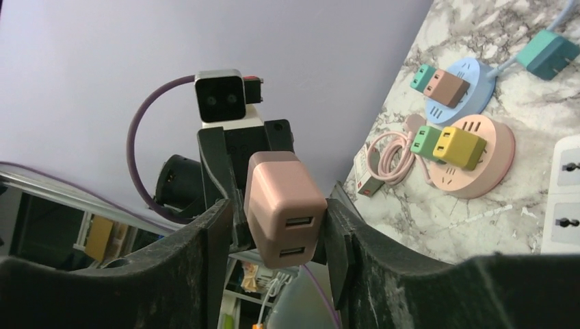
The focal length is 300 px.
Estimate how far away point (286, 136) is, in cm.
24.4
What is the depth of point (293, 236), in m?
0.130
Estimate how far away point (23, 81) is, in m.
0.710
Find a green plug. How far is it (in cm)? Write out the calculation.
Position in the image: (427, 135)
Edges: (426, 158), (436, 128)
Span in the image = sqrt((436 - 426)^2 + (158 - 128)^2) = 32 px
True span: about 4.1 cm
Depth = focal length * true span / span in the image = 300 * 4.1 / 32 = 38.4 cm
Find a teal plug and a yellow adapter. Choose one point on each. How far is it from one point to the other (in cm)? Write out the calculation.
Teal plug: at (546, 55), depth: about 32.0 cm
Yellow adapter: at (459, 147), depth: about 34.7 cm
Offset across the image: about 12.7 cm
Depth offset = 34.7 - 32.0 = 2.7 cm
Distance = sqrt(offset across the image^2 + depth offset^2) = sqrt(12.7^2 + 2.7^2) = 13.0 cm
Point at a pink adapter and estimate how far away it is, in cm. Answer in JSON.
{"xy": [466, 184], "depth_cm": 35.8}
